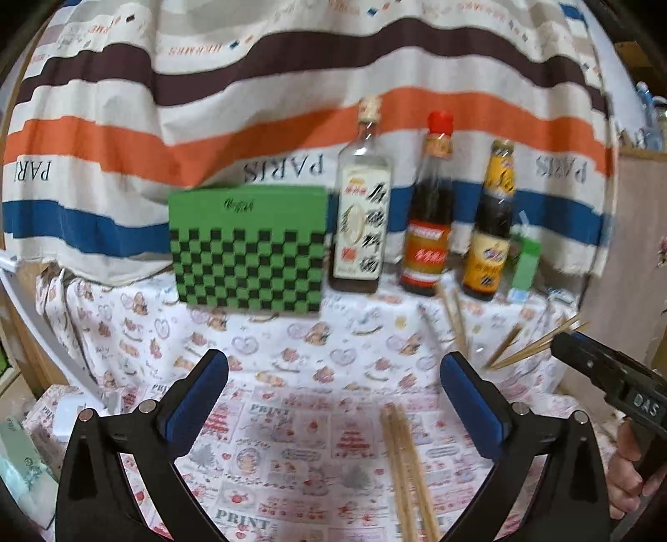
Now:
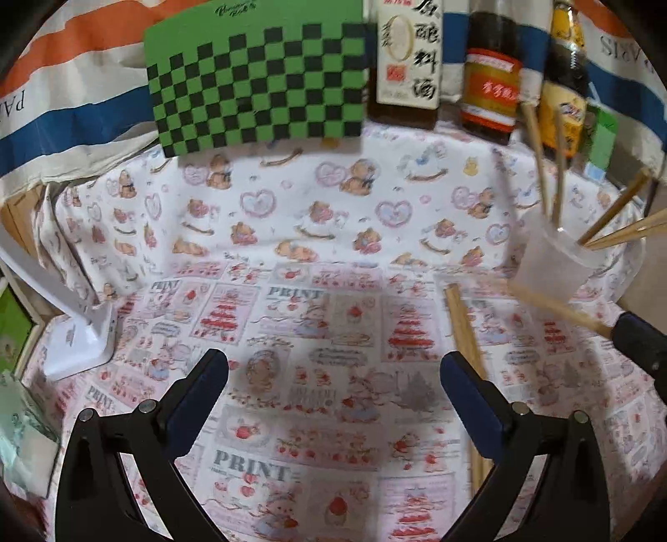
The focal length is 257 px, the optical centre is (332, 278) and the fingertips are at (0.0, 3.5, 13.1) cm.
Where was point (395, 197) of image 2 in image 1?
[344, 346]
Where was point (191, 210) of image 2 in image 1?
[193, 339]
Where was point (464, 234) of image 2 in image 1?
[397, 367]
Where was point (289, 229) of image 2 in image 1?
[267, 364]
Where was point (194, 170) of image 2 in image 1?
[199, 313]
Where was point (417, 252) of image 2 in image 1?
[362, 381]
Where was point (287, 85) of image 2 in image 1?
[272, 274]
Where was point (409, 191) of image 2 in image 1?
[354, 341]
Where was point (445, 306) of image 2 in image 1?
[380, 420]
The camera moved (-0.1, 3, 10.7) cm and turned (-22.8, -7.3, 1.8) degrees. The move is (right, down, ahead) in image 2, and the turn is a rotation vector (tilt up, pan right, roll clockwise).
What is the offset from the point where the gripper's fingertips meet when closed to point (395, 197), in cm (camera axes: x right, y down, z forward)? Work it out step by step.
Match in image 1: (344, 346)
Lens distortion: too large to triangulate
Depth by eye ≈ 22.7 cm
Right of the camera ≈ 5.9 cm
Down from the camera ≈ -7.6 cm
From the fingertips = (right, down, depth) − fingertips = (5.9, -7.6, 22.7) − (0.0, 3.5, 13.1) = (5.9, -11.1, 9.6) cm
Would the fingertips close on that exact spot? no
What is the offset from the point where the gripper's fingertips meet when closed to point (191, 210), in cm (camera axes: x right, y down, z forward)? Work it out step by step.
Match in image 1: (193, 339)
Lens distortion: large, but it has little effect on this depth
Corrected for the turn = (193, 339) rotated by (22.8, 7.3, -1.8) degrees = (235, 238)
Parallax in x = 235 − 191 = 44 px
Pixels from centre = 235 − 332 = -97 px
Depth = (focal length × move right − pixels from centre × move ahead) / parallax = (257 × (-0.1) − (-97) × 10.7) / 44 = (-25.7 − (-1037.9)) / 44 = 1012.2 / 44 = 23.0 cm
Right of the camera ≈ -14.5 cm
Down from the camera ≈ -7.0 cm
From the fingertips = (right, down, depth) − fingertips = (-14.5, -7.0, 23.0) − (0.0, 3.5, 13.1) = (-14.5, -10.5, 9.9) cm
Would the fingertips close on that exact spot? no
